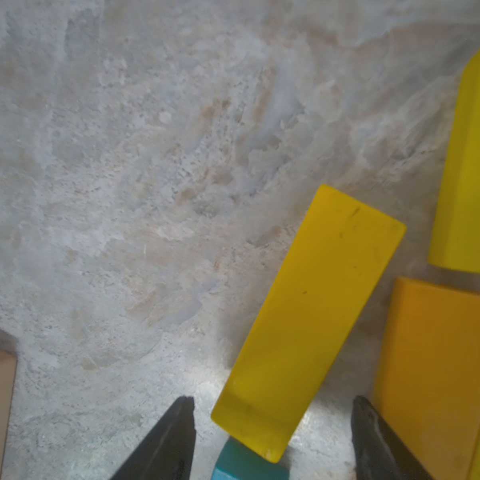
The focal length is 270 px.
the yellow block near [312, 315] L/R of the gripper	right
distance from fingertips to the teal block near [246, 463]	3 cm
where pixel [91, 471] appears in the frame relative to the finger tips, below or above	below
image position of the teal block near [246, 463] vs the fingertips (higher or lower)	lower
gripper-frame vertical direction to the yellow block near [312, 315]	up
